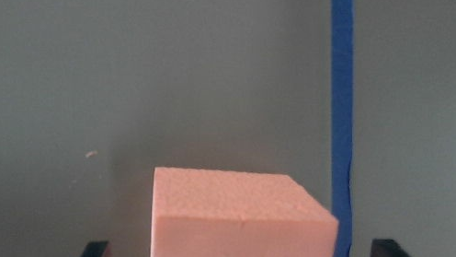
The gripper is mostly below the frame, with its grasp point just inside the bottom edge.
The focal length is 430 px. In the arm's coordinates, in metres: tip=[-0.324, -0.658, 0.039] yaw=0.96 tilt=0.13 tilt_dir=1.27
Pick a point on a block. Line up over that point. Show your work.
Block: at (243, 241)
Going straight down, the gripper lands at: (239, 252)
Offset right in the image ≈ -0.003 m
Offset up in the image ≈ 0.014 m
Image right, in the arm's axes = (cos(yaw), sin(yaw)) = (cos(0.96), sin(0.96)) = (0.574, 0.819)
Image up, in the arm's axes = (-sin(yaw), cos(yaw)) = (-0.819, 0.574)
Move = offset right * image right + offset up * image up = -0.003 * (0.574, 0.819) + 0.014 * (-0.819, 0.574) = (-0.013, 0.006) m
Target = tip + move = (-0.324, -0.658) + (-0.013, 0.006) = (-0.337, -0.652) m
Distance to move = sqrt((-0.013)^2 + 0.006^2) = 0.014 m
Lined up already (within 0.02 m)? 0.014 < 0.02, so yes
